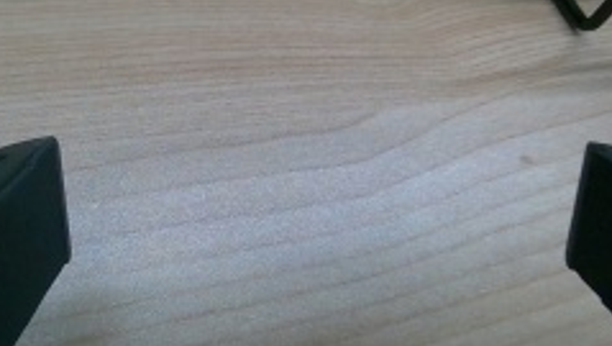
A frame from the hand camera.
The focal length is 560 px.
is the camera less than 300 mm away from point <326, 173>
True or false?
true
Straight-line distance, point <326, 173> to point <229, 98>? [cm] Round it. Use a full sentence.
The distance separating point <326, 173> and point <229, 98> is roughly 3 cm.
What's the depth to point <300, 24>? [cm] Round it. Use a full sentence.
From the lens, point <300, 24> is about 16 cm away.
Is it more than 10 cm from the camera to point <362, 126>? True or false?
true
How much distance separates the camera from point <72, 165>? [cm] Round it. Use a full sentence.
Looking through the camera, point <72, 165> is about 12 cm away.
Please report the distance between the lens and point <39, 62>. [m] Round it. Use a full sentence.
Relative to the camera, point <39, 62> sits at a depth of 0.13 m.
